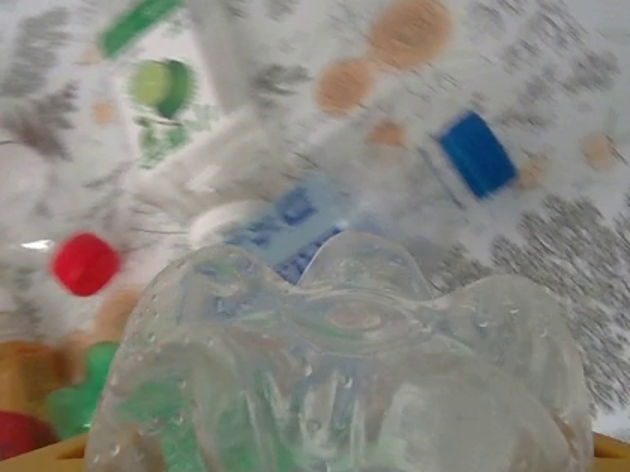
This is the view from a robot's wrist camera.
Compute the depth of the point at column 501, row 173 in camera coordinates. 216 mm.
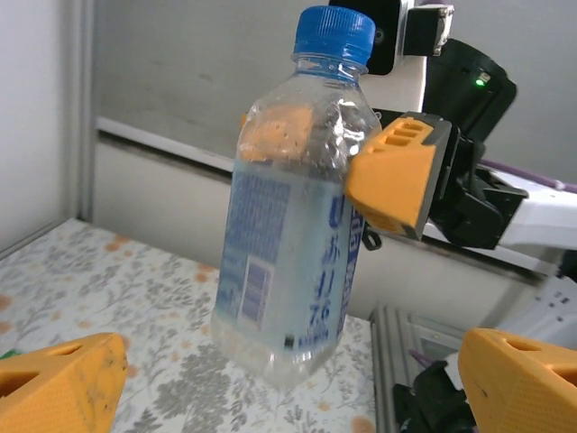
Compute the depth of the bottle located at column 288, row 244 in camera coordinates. 141 mm.
